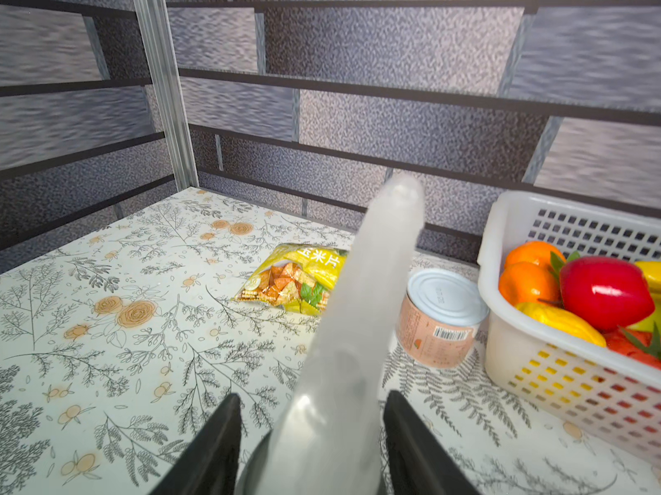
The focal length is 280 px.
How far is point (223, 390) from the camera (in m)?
0.251
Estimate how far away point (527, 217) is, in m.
0.367
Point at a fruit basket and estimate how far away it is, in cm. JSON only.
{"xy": [636, 406], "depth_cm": 18.4}
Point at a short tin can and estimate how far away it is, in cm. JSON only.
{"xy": [443, 310], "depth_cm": 25.7}
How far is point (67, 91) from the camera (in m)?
0.419
